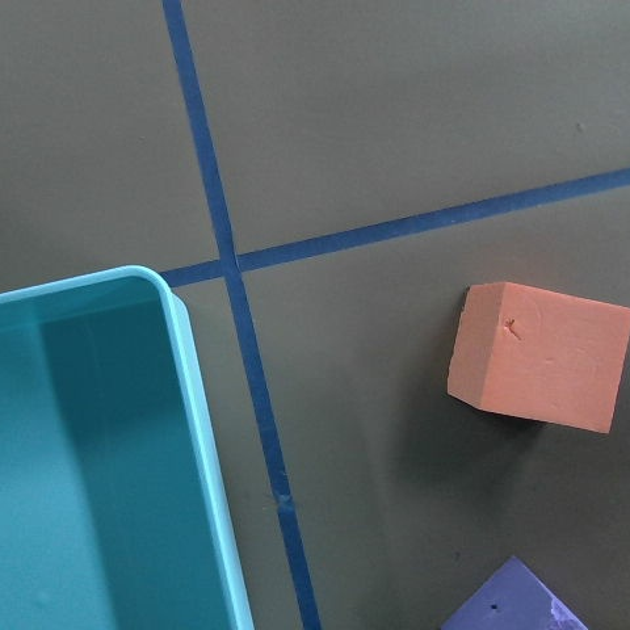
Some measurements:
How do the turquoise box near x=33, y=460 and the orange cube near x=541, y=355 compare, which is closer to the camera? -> orange cube
